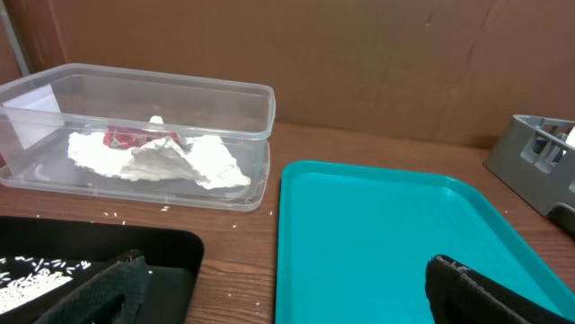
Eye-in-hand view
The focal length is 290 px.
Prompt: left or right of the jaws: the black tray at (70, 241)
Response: Left

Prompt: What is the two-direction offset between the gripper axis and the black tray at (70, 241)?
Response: 0.198 m left, 0.108 m down

